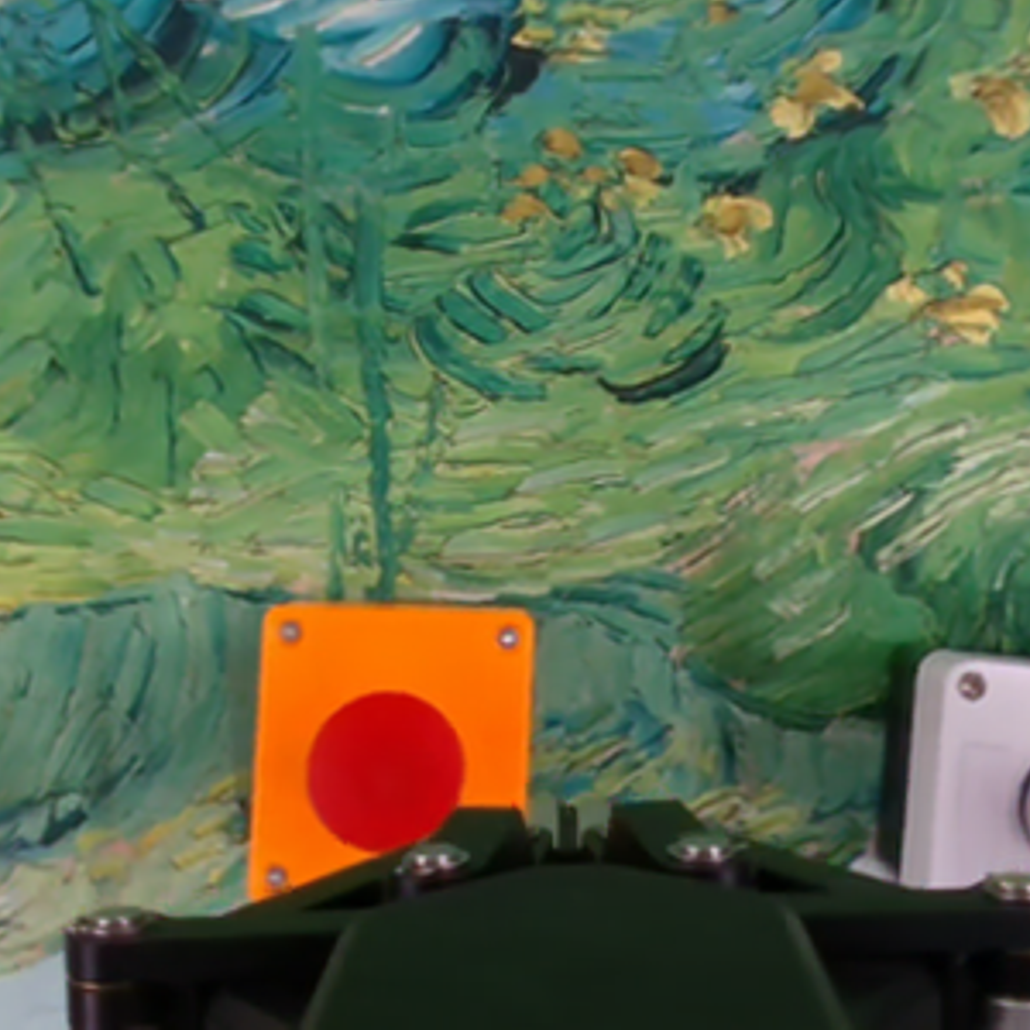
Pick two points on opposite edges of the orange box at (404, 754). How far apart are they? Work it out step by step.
Actual size ≈ 7.2 cm
Edges: (255, 748), (526, 759)
Size in pixels = √((526 − 255)² + (759 − 748)²) = 271 px
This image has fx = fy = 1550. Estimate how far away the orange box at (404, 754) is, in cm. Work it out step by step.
Depth = focal length × actual size / size in pixels = 1550 × 7.2 / 271 = 41.2 cm
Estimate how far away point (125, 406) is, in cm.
48.0
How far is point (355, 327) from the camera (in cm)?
48.2
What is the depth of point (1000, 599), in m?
0.484
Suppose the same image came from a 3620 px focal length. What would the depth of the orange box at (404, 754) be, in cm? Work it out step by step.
Depth = focal length × actual size / size in pixels = 3620 × 7.2 / 271 = 96.2 cm
